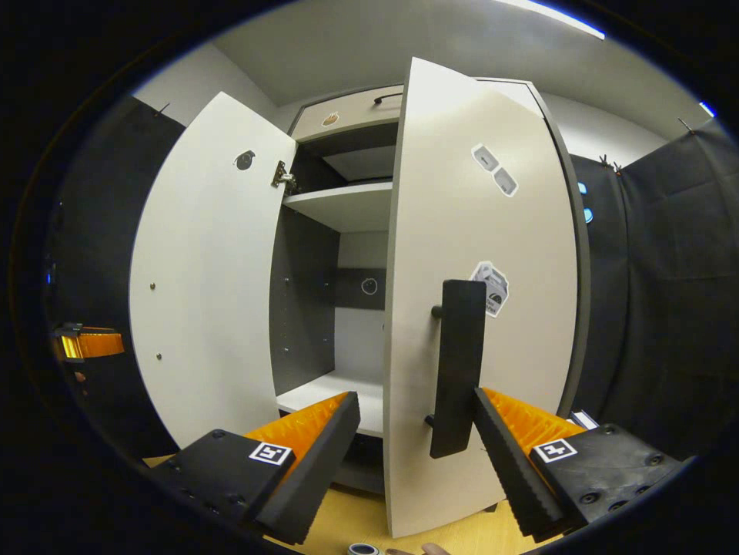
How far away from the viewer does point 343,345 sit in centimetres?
60.6

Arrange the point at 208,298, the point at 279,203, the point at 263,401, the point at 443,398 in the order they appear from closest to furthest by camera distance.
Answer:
the point at 443,398 < the point at 208,298 < the point at 263,401 < the point at 279,203

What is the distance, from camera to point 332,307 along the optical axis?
2.011 feet

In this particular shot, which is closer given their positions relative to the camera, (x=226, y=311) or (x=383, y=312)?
(x=226, y=311)

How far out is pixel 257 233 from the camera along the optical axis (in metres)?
0.372

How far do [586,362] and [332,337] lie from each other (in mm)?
915

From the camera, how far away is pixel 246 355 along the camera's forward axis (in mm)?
341

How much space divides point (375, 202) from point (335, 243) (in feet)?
0.740

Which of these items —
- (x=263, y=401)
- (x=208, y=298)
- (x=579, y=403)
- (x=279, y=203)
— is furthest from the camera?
(x=579, y=403)

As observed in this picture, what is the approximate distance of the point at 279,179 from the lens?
1.310ft

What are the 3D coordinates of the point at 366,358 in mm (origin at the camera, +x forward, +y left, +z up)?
(579, 14, -227)

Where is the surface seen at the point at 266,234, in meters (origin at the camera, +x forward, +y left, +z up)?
(0.391, 0.179, 0.082)

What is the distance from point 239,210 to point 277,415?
40.5 cm

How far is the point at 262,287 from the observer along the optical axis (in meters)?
0.385

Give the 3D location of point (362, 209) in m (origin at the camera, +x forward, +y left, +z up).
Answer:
(0.474, 0.018, 0.154)

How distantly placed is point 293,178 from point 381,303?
1.220 feet

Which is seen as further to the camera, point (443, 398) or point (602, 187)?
point (602, 187)

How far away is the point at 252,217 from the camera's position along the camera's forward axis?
1.173 feet

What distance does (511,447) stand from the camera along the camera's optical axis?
63 millimetres

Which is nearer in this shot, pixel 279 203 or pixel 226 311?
pixel 226 311

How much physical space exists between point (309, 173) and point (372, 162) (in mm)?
163

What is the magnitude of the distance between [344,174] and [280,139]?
266 mm

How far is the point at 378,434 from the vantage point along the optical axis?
306 millimetres
